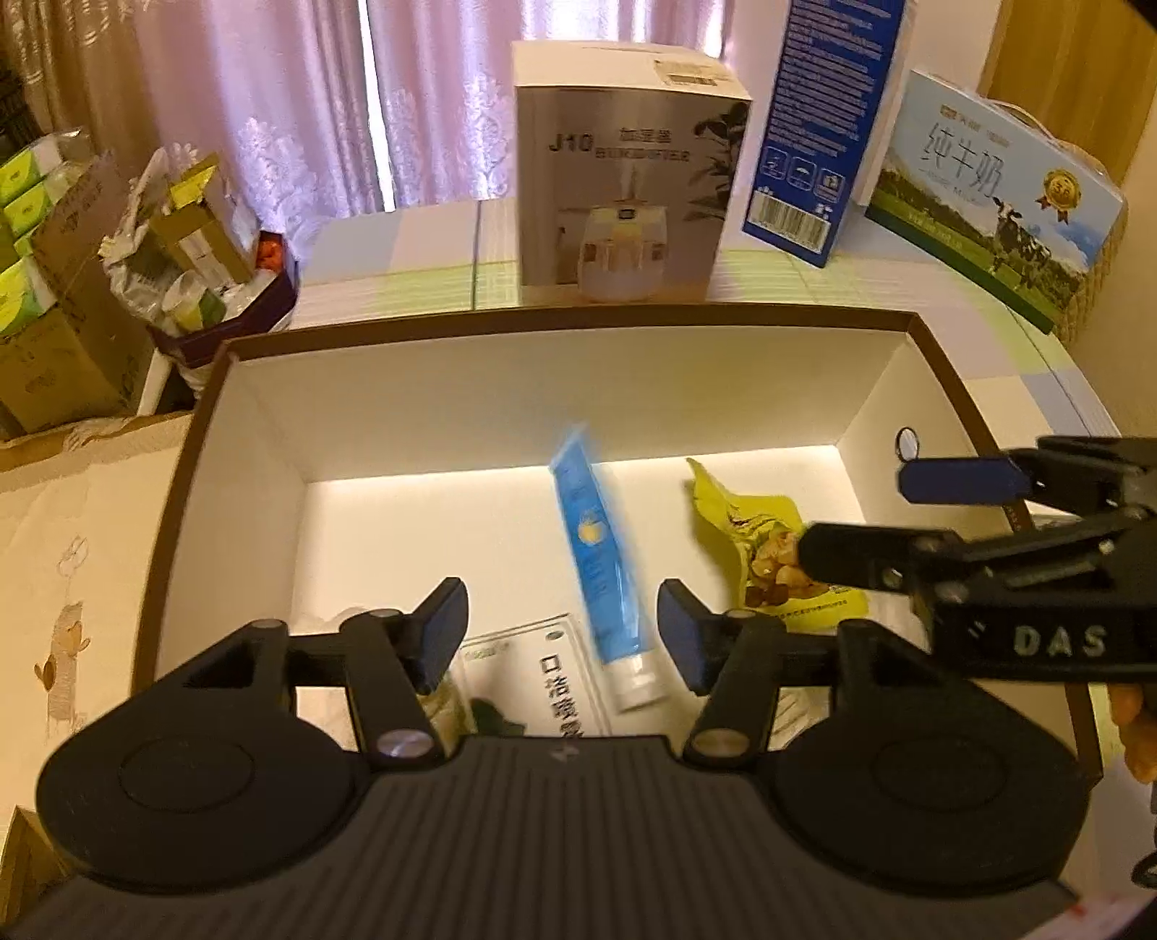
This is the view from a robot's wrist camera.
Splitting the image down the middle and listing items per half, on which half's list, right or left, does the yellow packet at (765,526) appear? right
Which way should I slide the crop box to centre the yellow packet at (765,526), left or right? right
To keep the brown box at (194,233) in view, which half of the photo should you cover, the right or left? right
